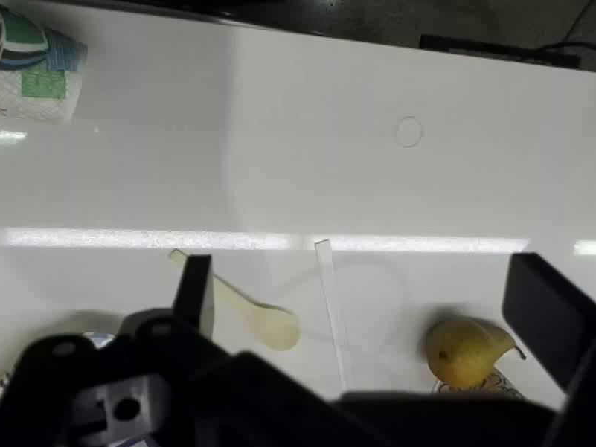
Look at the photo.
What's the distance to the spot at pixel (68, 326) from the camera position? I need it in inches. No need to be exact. 18 inches.
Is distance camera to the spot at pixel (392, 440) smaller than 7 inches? Yes.
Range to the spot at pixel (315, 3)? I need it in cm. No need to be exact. 122 centimeters.
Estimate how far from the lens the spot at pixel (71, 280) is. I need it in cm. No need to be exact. 44 centimeters.
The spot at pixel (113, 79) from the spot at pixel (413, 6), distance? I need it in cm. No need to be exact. 105 centimeters.
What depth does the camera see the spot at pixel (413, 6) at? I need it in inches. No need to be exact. 51 inches.
